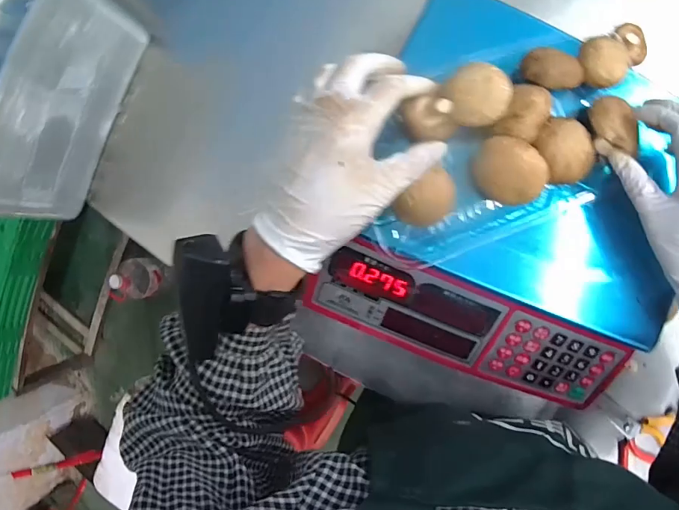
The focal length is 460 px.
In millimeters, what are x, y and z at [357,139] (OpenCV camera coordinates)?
(10, -67, 260)

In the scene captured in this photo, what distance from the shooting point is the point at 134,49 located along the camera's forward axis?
17.24 inches

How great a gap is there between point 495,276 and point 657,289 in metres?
0.144

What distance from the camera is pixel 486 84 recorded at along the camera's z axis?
11.01 inches

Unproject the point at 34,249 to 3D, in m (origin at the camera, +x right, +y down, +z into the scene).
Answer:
(-0.639, 0.009, 0.794)

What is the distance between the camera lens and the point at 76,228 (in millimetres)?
1295

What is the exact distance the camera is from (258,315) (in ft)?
0.901

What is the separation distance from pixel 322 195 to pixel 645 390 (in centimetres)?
42.2

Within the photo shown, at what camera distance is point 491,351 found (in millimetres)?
387

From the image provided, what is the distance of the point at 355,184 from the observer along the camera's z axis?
0.266 m

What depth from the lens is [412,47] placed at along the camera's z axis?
0.323 m

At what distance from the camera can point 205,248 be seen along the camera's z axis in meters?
0.249

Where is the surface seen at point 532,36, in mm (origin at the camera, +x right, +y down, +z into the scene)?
(141, -166, 297)

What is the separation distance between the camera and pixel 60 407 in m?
1.185
